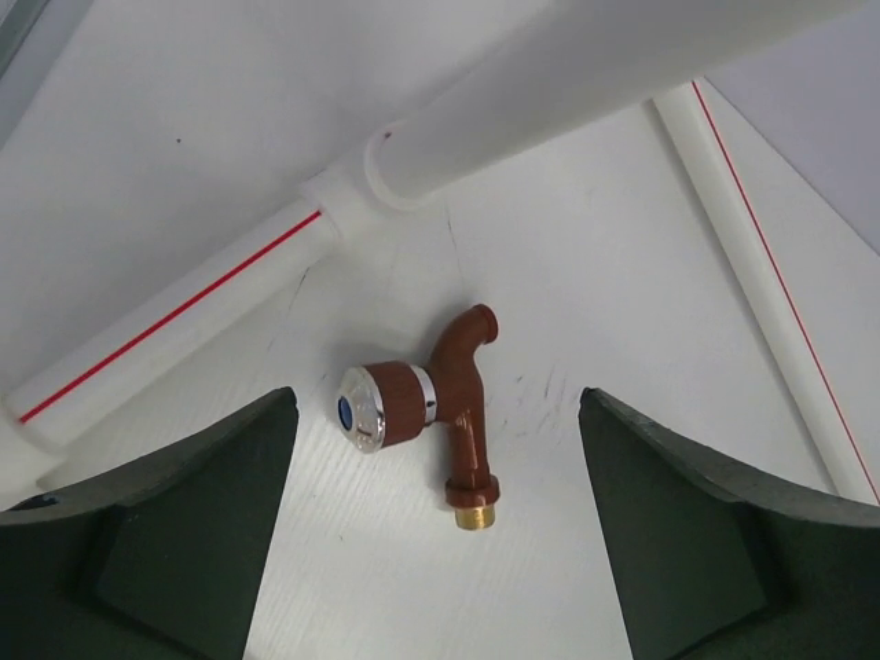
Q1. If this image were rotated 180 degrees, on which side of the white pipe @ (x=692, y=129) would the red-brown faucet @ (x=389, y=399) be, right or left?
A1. right

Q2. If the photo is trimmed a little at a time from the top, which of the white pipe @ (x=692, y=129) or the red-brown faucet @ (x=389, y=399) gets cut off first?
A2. the white pipe

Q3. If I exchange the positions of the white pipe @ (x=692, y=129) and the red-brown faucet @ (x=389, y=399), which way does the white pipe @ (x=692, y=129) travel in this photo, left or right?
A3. left

